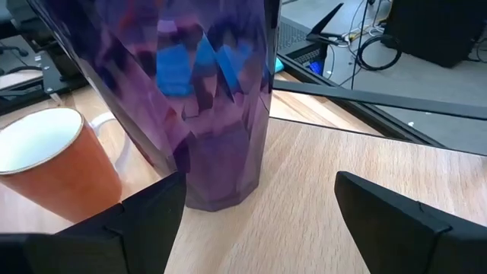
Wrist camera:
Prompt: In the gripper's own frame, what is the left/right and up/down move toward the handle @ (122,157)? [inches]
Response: Shift 7.6 in to the left and 4.0 in down.

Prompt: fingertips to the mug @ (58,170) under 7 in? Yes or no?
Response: No.

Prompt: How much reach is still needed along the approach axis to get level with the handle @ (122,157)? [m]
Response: 0.245 m more.

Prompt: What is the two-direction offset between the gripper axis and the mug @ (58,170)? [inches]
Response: In the gripper's frame, pointing the fingers straight at the mug @ (58,170) calls for a shift of 7.3 in to the left and 2.1 in down.

